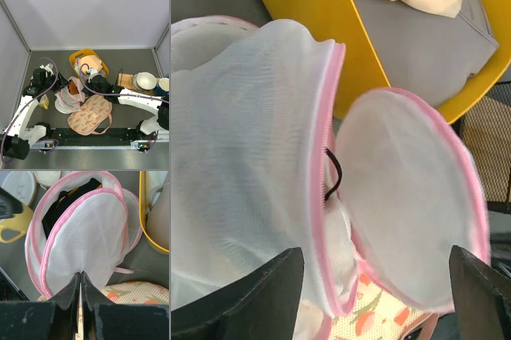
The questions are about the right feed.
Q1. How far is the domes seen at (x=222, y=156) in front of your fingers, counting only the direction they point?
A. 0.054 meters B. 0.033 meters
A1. A

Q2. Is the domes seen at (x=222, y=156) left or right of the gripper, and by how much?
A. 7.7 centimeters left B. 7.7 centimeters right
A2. A

